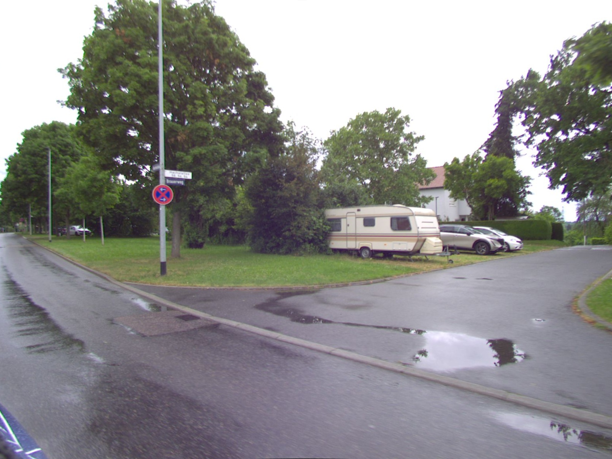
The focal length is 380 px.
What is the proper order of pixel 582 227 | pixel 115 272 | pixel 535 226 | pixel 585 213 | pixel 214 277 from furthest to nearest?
pixel 582 227, pixel 585 213, pixel 535 226, pixel 115 272, pixel 214 277

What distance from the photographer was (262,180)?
18619 millimetres

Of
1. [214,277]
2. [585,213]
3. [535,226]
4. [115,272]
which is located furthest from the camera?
[585,213]

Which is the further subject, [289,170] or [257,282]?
[289,170]

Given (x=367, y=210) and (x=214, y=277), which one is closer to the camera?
(x=214, y=277)

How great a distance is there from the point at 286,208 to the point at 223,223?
16.0 m

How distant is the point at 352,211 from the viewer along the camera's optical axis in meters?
18.0

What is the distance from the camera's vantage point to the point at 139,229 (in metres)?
52.4

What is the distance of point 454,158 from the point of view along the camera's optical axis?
119 feet

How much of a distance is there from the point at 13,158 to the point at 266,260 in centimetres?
3704

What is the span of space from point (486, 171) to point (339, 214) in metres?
21.1

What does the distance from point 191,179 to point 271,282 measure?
5790mm

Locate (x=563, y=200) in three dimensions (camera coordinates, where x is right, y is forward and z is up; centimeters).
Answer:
(2293, 3399, 248)

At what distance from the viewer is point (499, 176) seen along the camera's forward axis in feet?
114

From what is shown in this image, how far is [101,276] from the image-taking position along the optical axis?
12.4m

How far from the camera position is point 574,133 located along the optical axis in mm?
35316

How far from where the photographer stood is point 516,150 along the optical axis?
3928 cm

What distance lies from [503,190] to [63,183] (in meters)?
38.0

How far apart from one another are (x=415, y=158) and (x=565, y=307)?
82.7 feet

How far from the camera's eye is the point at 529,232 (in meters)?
32.9

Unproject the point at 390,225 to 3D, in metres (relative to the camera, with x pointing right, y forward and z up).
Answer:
(3.67, 16.67, 0.15)

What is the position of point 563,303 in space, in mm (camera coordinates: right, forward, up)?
(4936, 7323, -1373)

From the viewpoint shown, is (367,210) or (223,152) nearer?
(223,152)
